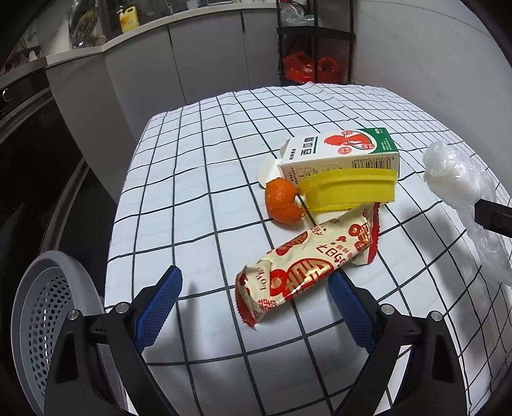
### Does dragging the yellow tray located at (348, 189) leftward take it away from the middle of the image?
no

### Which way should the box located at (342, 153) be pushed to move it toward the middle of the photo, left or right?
left

